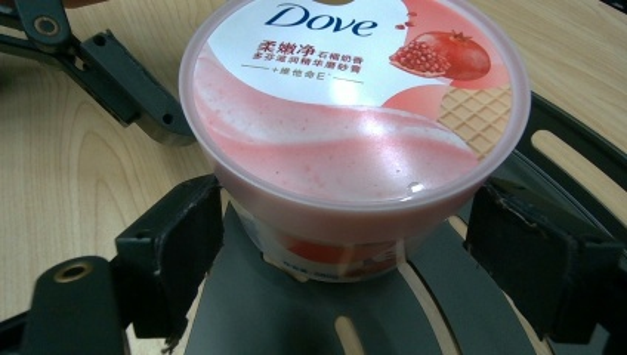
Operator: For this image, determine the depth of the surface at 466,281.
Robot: Estimated at 6 in.
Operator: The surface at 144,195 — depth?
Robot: 7 in or so.
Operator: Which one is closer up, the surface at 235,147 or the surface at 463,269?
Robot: The surface at 235,147, I think.
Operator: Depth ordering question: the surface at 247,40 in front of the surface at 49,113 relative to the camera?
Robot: yes
